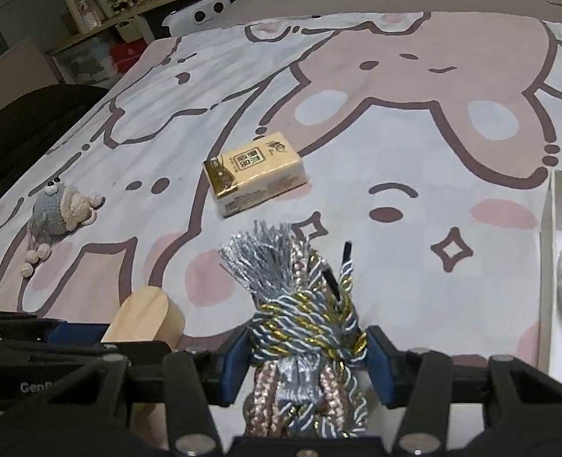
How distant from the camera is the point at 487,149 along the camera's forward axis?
0.891ft

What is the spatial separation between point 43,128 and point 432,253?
1.207 meters

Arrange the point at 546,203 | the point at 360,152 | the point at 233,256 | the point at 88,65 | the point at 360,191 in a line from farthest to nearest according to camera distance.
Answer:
1. the point at 88,65
2. the point at 360,152
3. the point at 360,191
4. the point at 546,203
5. the point at 233,256

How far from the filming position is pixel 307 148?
0.334m

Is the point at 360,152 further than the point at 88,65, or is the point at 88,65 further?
the point at 88,65

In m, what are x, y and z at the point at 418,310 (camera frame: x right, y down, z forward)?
(0.079, 0.047, 0.206)

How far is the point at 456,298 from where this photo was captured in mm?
203

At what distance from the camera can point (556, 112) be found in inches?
10.59

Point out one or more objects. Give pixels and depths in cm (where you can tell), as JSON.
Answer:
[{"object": "tassel", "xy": [298, 305], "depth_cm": 13.1}, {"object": "white tray", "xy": [547, 243]}, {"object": "dark cushion", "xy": [31, 115], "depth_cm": 102.6}]

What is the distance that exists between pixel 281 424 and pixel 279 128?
0.995 feet

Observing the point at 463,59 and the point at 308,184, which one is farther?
the point at 463,59

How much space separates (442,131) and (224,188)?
0.189 meters

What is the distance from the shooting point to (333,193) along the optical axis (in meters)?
0.292

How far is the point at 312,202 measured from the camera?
0.291 meters

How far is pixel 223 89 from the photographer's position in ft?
1.539

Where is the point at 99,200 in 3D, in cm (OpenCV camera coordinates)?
(-19.1, -3.0, 37.0)

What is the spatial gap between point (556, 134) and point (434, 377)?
0.290 m

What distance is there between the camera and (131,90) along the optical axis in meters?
0.564
